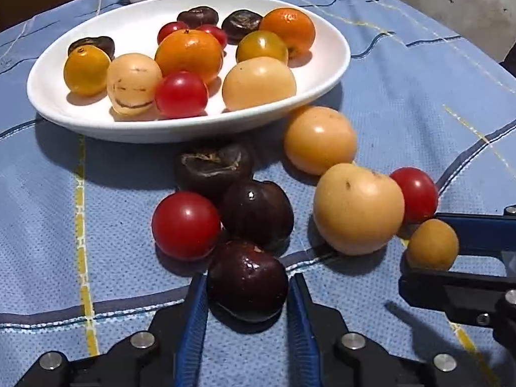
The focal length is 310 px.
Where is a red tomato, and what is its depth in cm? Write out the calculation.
Pixel: (187, 224)
Edges: (170, 256), (200, 195)
Size in the image = √((200 - 170)² + (256 - 195)²) = 68 px
Actual size ≈ 2.8 cm
Depth = focal length × actual size / size in the image = 310 × 2.8 / 68 = 12.8 cm
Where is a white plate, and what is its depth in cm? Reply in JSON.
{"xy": [134, 25], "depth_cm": 26.5}
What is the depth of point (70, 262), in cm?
13.0
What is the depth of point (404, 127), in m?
0.199
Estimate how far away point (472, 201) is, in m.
0.157
